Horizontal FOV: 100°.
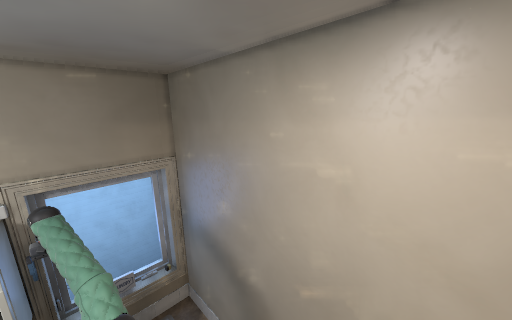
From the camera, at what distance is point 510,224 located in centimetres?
44.7

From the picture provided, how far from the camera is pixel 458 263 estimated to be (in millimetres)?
519

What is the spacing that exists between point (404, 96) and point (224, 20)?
52.3cm

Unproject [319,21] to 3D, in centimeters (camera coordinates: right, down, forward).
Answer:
(18.6, -40.5, 63.1)

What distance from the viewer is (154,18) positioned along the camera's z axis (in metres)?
0.591

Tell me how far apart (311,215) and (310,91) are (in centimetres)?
44.6

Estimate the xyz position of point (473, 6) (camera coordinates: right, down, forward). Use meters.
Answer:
(0.436, -0.308, 0.433)

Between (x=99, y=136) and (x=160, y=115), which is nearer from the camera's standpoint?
(x=99, y=136)

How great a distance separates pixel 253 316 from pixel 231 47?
4.546 ft

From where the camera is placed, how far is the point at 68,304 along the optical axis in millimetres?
1392

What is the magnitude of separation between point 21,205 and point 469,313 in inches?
71.03

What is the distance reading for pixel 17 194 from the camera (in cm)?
108.1

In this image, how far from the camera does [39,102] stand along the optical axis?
42.99 inches

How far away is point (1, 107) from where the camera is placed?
1.009 meters

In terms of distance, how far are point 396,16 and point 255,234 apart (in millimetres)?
969

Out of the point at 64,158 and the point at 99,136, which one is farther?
the point at 99,136

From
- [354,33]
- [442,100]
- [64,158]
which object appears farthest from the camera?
[64,158]

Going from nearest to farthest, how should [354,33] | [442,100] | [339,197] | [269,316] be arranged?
[442,100] < [354,33] < [339,197] < [269,316]

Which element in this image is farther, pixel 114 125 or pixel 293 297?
pixel 114 125

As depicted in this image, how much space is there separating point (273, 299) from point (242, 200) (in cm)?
50.4

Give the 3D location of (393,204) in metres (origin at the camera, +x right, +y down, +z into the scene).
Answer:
(0.382, 0.124, 0.600)

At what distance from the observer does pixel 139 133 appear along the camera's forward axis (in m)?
1.433

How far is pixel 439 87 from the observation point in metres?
0.490
